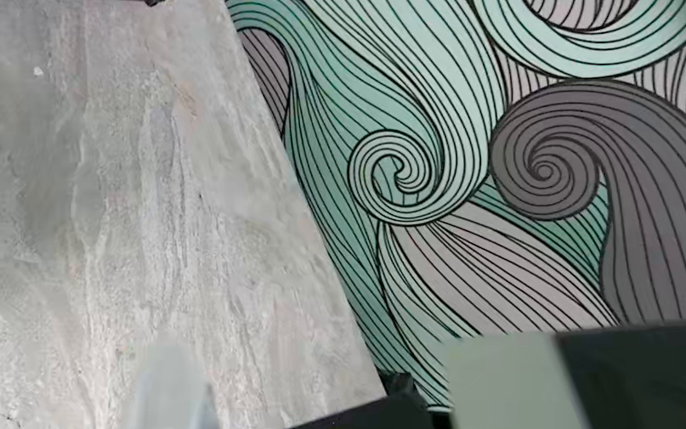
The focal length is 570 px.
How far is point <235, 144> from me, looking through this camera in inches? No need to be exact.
about 24 in
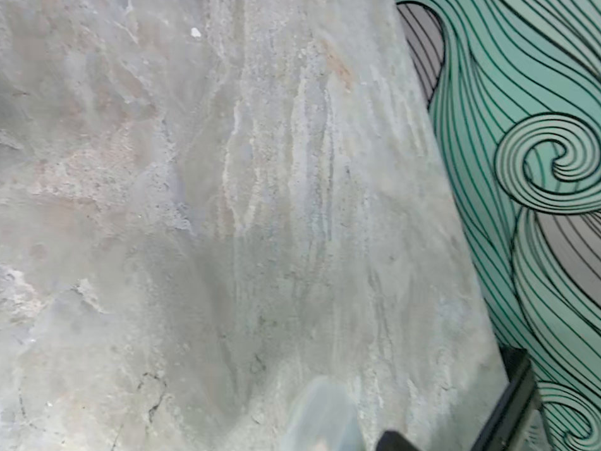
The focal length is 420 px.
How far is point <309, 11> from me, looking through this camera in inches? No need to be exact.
about 16 in
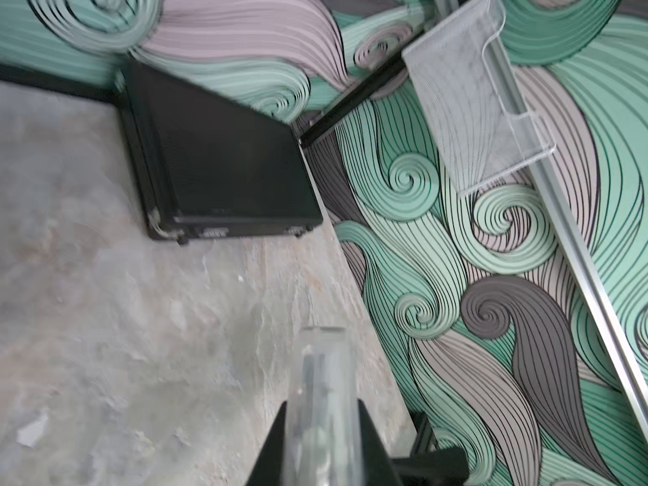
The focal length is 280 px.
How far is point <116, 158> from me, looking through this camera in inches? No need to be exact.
about 13 in
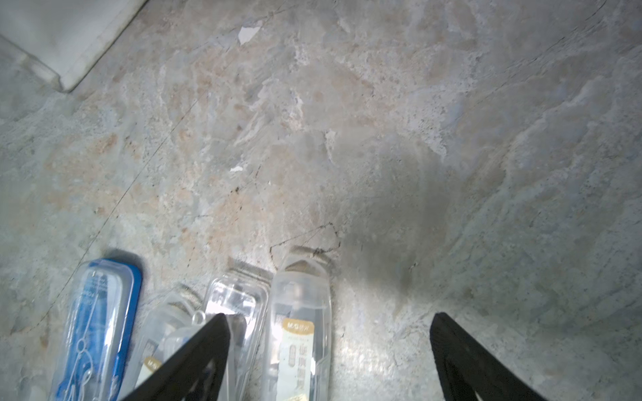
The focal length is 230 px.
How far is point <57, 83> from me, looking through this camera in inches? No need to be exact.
about 9 in
